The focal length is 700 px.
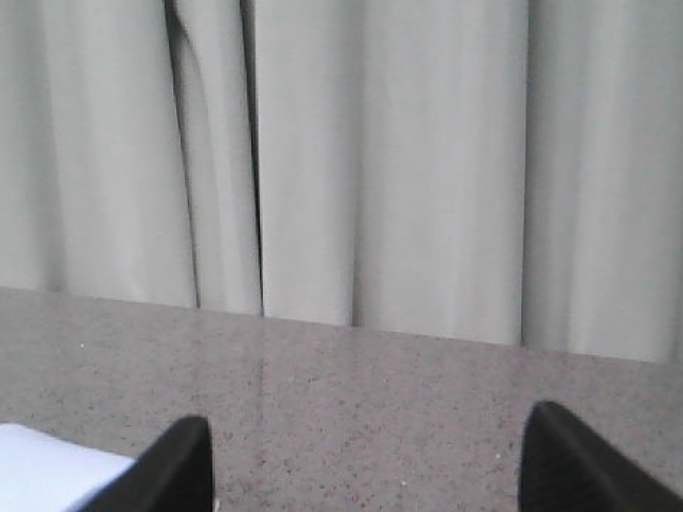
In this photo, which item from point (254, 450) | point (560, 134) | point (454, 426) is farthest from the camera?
point (560, 134)

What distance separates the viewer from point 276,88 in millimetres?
669

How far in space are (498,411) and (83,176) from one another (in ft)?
1.712

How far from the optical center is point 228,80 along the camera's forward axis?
2.243 feet

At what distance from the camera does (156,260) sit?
76.1cm

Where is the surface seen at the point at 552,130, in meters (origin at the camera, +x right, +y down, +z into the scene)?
(0.190, -0.113, 0.635)

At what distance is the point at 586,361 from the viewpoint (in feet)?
2.080

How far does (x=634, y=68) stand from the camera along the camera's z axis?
0.587m

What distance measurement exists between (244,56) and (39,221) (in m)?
0.311

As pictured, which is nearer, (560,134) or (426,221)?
(560,134)

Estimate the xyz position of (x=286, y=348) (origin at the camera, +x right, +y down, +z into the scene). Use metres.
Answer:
(-0.051, 0.086, 0.659)

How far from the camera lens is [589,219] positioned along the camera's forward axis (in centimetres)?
63.0

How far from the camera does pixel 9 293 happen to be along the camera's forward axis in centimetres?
79.9

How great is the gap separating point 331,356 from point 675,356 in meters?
0.321

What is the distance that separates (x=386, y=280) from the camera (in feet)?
2.344

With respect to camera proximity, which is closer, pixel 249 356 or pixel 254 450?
pixel 254 450

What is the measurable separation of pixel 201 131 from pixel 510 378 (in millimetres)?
388

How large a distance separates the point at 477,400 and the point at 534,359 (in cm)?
10.5

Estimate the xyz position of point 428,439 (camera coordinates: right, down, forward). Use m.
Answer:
(0.062, 0.132, 0.503)

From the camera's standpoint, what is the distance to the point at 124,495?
8.8 centimetres

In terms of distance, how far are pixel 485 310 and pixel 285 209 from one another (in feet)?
0.719

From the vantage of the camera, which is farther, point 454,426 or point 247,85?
point 247,85

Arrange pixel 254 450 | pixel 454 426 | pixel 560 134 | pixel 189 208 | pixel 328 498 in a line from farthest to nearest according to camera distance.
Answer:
pixel 189 208, pixel 560 134, pixel 454 426, pixel 254 450, pixel 328 498
